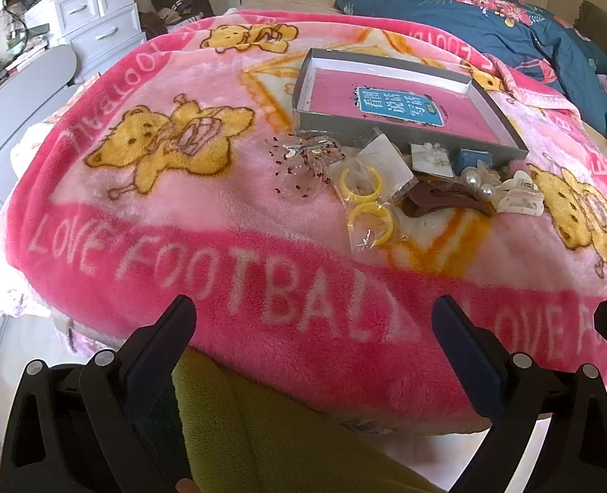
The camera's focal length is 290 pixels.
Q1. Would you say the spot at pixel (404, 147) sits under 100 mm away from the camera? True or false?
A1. false

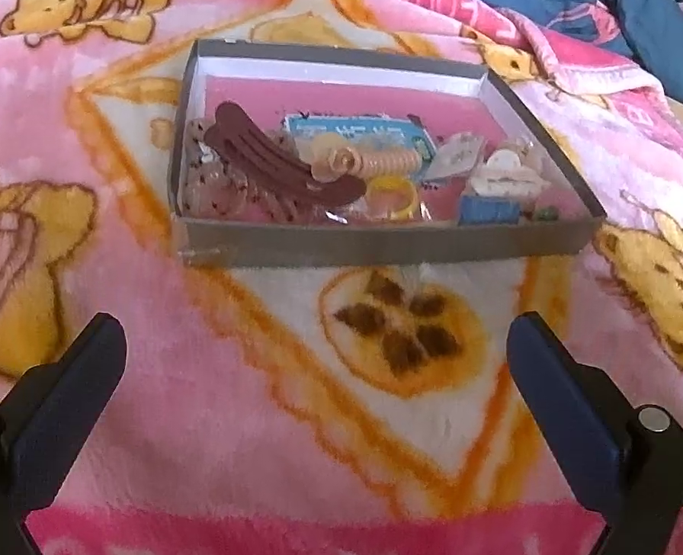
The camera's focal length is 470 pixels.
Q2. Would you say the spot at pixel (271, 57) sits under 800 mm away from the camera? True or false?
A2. true

